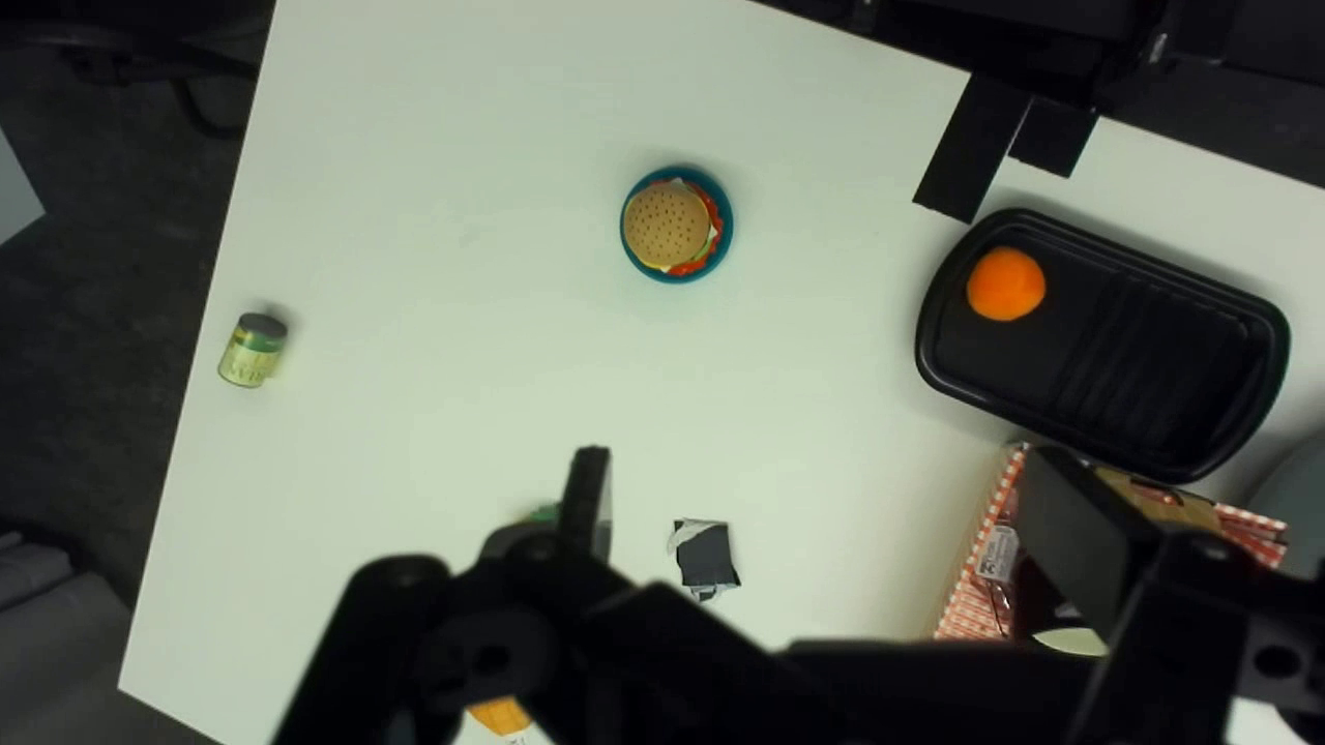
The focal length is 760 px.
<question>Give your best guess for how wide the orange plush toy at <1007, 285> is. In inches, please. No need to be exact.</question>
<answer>Somewhere near 2 in.</answer>
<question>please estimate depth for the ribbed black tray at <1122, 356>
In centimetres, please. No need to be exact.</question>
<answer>Maybe 60 cm.</answer>
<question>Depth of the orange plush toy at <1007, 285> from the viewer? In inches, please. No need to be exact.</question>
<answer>The orange plush toy at <1007, 285> sits about 23 in away.</answer>
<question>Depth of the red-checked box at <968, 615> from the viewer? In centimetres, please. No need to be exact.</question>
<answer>Roughly 64 cm.</answer>
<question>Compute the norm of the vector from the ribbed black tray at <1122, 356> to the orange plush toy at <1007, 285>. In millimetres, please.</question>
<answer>Approximately 121 mm.</answer>
